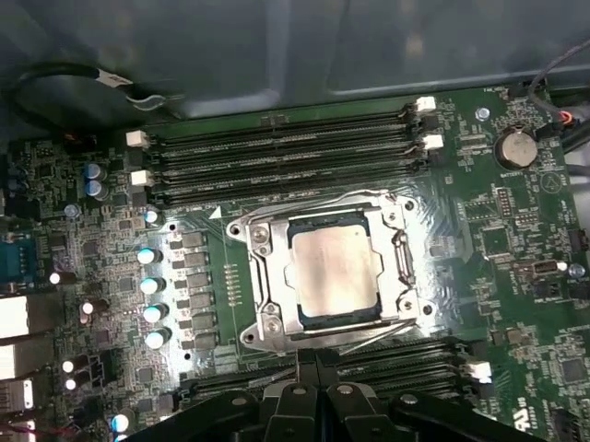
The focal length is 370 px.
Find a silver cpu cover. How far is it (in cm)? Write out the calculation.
Location: (333, 272)
Edges: (252, 280), (411, 259)
Span in pixels = √((411 − 252)² + (280 − 259)²) = 160 px
Physical span ≈ 8.3 cm
Depth = focal length × physical span ÷ span in pixels = 370 × 8.3 ÷ 160 = 19.2 cm
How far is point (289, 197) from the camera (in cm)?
19.4
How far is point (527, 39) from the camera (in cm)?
16.9
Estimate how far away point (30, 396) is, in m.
0.163
